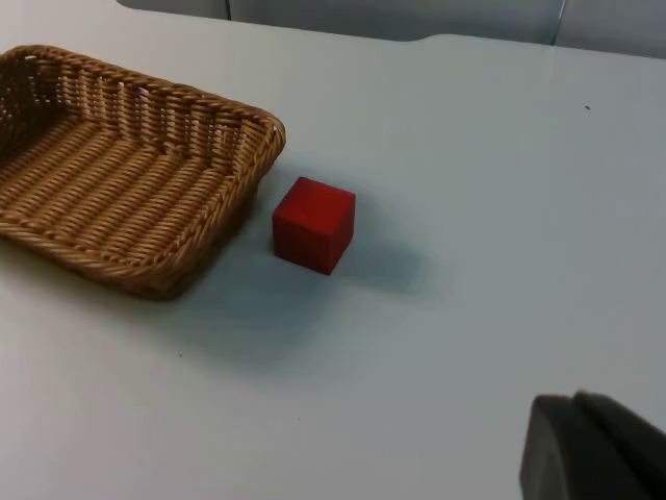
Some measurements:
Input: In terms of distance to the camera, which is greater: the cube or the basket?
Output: The basket, by depth.
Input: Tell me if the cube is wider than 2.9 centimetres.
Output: yes
